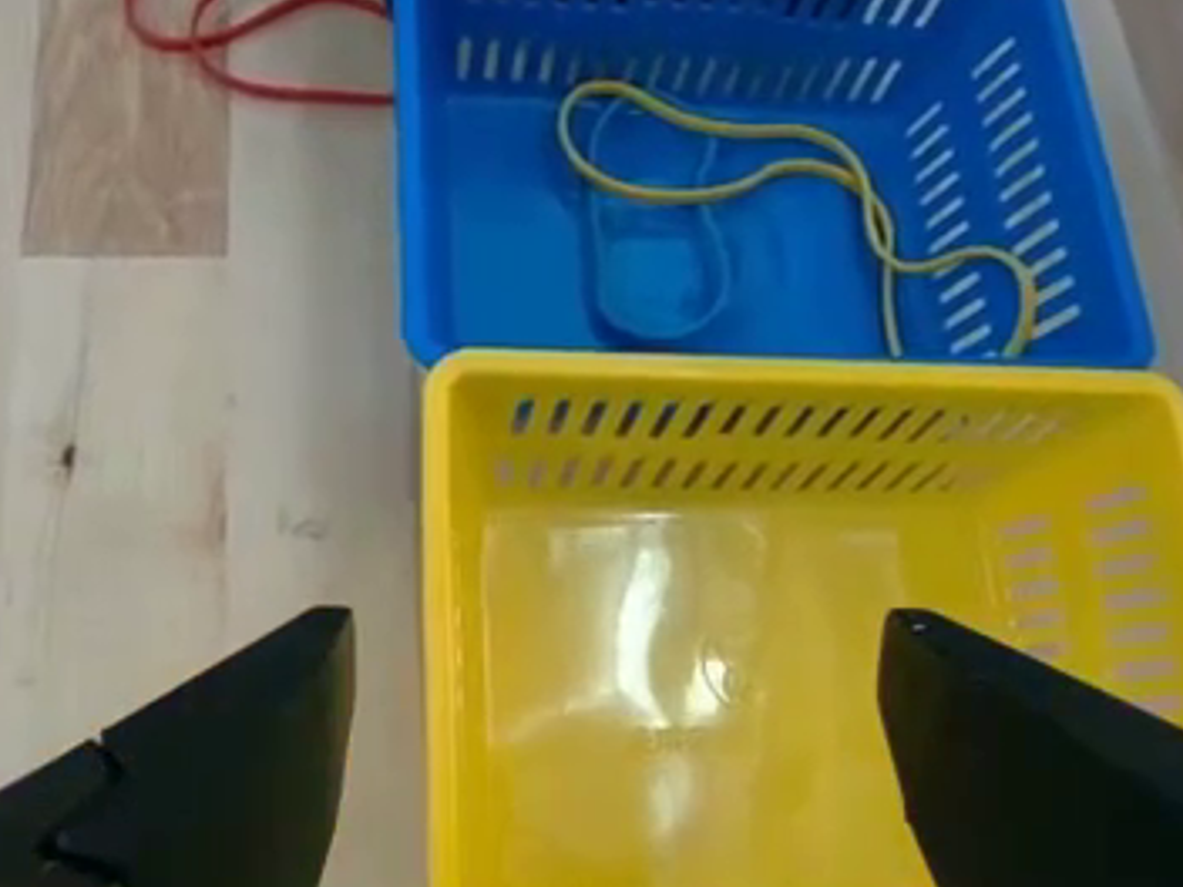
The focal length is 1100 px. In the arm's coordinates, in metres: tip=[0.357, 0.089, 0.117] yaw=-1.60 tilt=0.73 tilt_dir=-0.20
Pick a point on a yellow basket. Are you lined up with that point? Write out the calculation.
Yellow basket: at (697, 509)
Where the gripper would land if lowered vertically: (478, 764)
Gap right in the picture ≈ 0.050 m
Gap up in the picture ≈ 0.058 m
Picture right, in the arm's axes = (cos(yaw), sin(yaw)) = (cos(-1.60), sin(-1.60)) = (-0.029, -1.000)
Picture up, in the arm's axes = (-sin(yaw), cos(yaw)) = (1.000, -0.029)
Move = gap right × picture right + gap up × picture up = 0.050 × (-0.029, -1.000) + 0.058 × (1.000, -0.029) = (0.057, -0.052) m
New position = tip + move = (0.357, 0.089) + (0.057, -0.052) = (0.414, 0.037) m
Distance to move = √(0.057² + (-0.052)²) = 0.077 m
Lined up (within 0.02 m)? 0.077 ≥ 0.02, so no
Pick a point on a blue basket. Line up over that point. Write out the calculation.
Blue basket: at (868, 25)
Where the gripper would land if lowered vertically: (478, 764)
Gap right in the picture ≈ 0.091 m
Gap up in the picture ≈ 0.178 m
Picture right, in the arm's axes = (cos(yaw), sin(yaw)) = (cos(-1.60), sin(-1.60)) = (-0.029, -1.000)
Picture up, in the arm's axes = (-sin(yaw), cos(yaw)) = (1.000, -0.029)
Move = gap right × picture right + gap up × picture up = 0.091 × (-0.029, -1.000) + 0.178 × (1.000, -0.029) = (0.175, -0.096) m
New position = tip + move = (0.357, 0.089) + (0.175, -0.096) = (0.532, -0.007) m
Distance to move = √(0.175² + (-0.096)²) = 0.200 m
Lined up before the move (within 0.02 m)? 0.200 ≥ 0.02, so no
